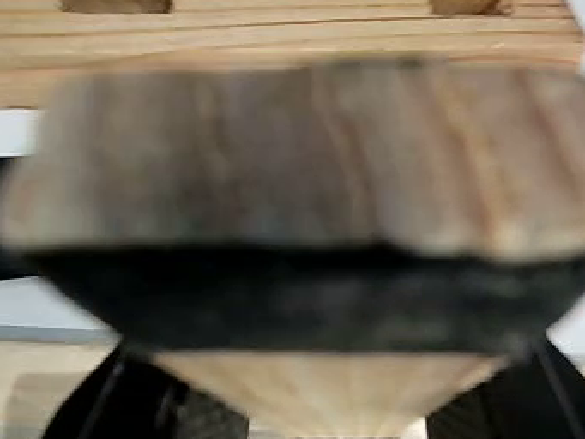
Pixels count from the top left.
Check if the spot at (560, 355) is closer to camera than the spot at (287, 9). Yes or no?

yes

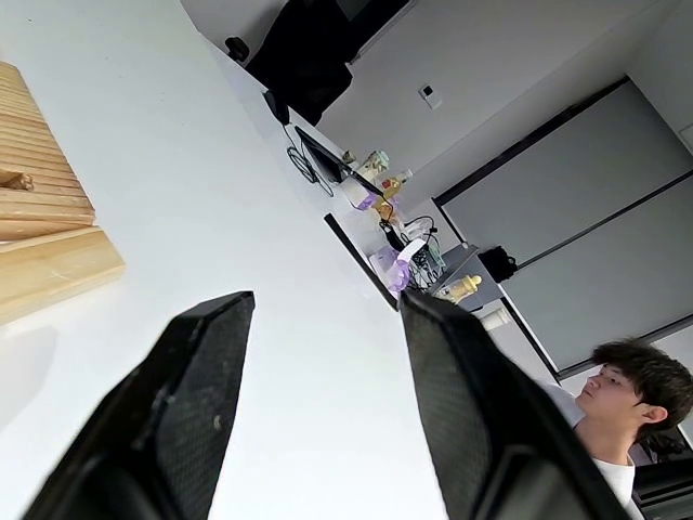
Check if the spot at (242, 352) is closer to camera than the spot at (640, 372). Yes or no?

yes

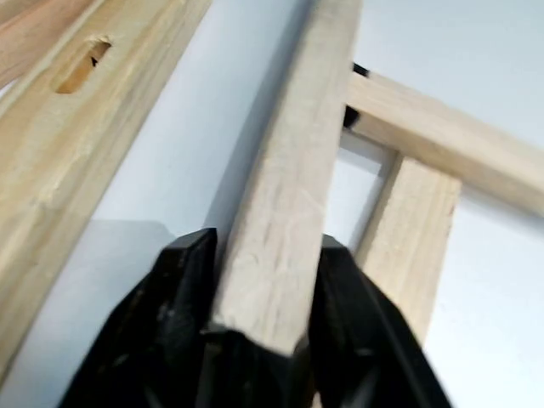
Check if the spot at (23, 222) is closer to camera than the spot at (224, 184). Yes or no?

yes

